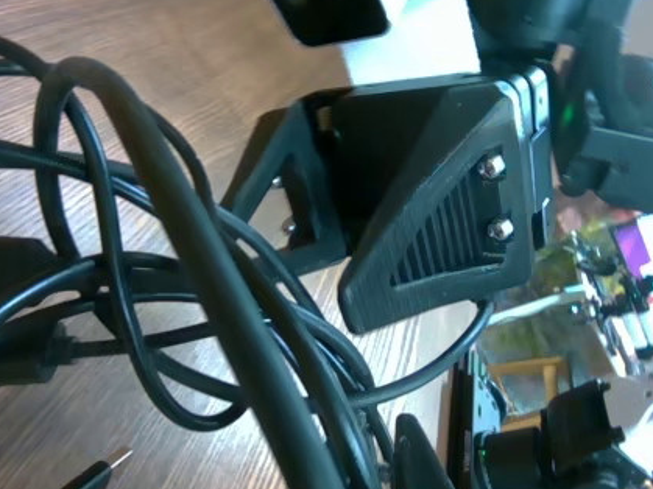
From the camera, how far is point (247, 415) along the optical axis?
11.56 inches

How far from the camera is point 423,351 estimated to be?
51.5 cm

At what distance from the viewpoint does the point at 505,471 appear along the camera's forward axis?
1.454ft

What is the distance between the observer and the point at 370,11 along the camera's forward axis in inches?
6.38

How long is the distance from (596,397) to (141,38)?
0.444m

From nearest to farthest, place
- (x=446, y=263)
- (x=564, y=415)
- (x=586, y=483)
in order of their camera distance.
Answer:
1. (x=446, y=263)
2. (x=586, y=483)
3. (x=564, y=415)

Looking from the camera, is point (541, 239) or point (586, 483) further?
point (586, 483)

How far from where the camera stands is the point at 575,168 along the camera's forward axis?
200 mm

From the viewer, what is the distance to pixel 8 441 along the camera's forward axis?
0.647 feet

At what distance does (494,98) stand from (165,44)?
0.919ft

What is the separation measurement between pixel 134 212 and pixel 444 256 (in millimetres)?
197

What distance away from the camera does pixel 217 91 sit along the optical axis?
0.379m

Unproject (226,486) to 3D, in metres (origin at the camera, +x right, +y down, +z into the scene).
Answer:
(-0.051, 0.126, 0.264)

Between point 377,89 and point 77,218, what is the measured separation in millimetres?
160

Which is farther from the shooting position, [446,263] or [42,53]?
[42,53]

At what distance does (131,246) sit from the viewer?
273mm

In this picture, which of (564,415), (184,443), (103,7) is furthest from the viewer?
(564,415)

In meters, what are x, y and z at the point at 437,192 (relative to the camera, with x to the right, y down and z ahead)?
(0.029, -0.013, 0.129)

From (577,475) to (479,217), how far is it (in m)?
0.373

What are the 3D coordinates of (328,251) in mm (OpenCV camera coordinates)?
(1, 3, 200)

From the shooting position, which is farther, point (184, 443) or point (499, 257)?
point (184, 443)

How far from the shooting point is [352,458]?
7.2cm

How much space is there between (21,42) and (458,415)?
0.465 m
